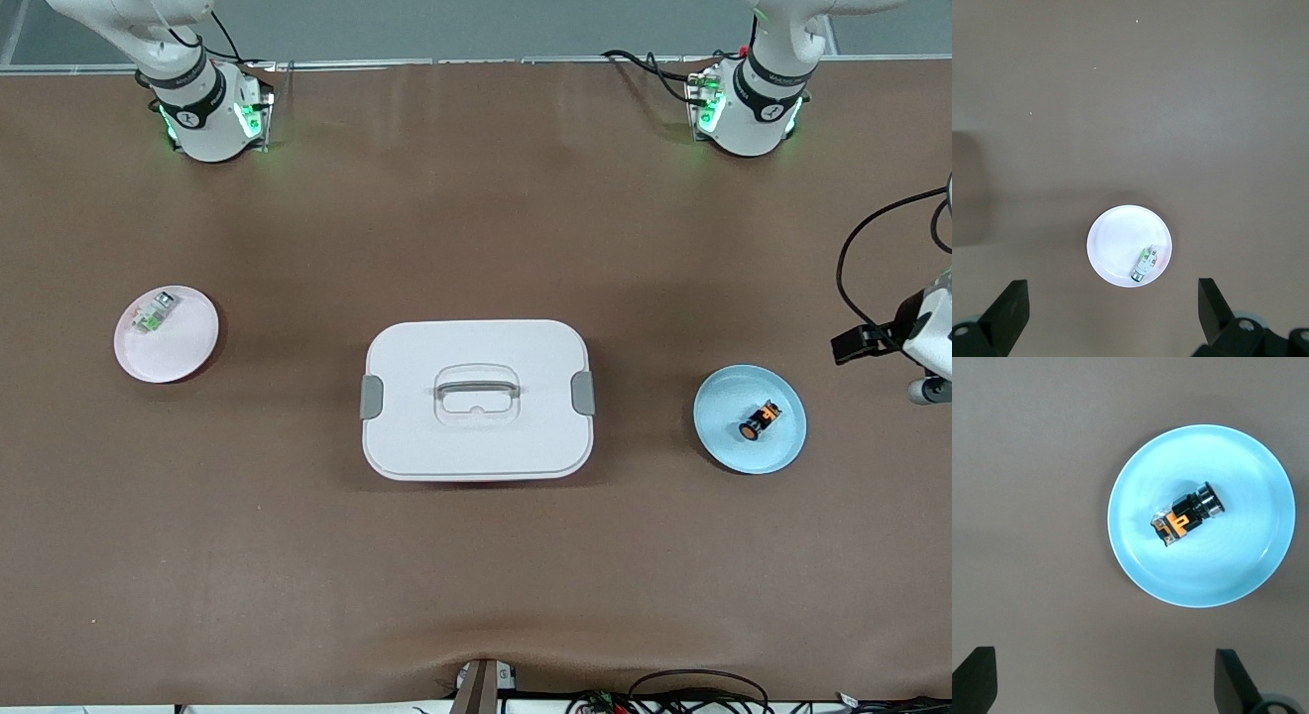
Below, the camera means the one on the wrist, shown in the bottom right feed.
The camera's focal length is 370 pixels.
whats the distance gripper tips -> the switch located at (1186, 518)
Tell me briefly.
The straight-line distance between the gripper tips and the switch located at (1186, 518) is 0.211 m.

